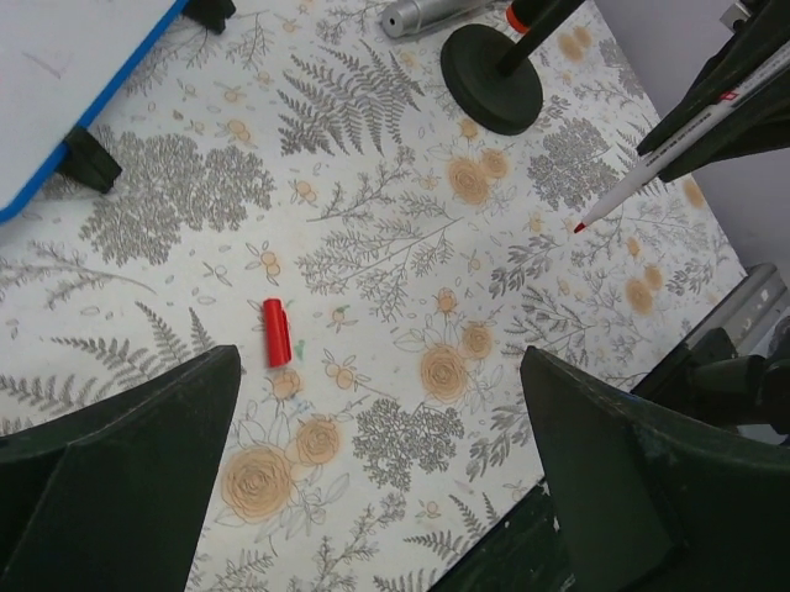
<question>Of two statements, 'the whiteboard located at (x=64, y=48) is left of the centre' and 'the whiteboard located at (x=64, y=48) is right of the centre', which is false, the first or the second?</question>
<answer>the second</answer>
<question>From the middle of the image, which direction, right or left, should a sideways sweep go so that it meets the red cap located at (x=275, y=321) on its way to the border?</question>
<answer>left</answer>
